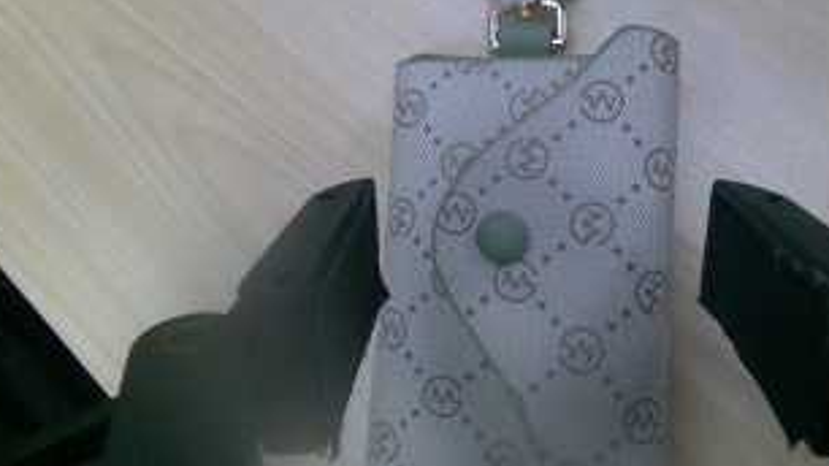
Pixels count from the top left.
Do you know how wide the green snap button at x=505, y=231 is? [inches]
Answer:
0.4
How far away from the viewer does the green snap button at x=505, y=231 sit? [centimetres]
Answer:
11.4
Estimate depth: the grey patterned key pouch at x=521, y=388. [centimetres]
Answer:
11.2
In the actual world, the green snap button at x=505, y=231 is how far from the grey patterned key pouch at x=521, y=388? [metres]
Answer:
0.030
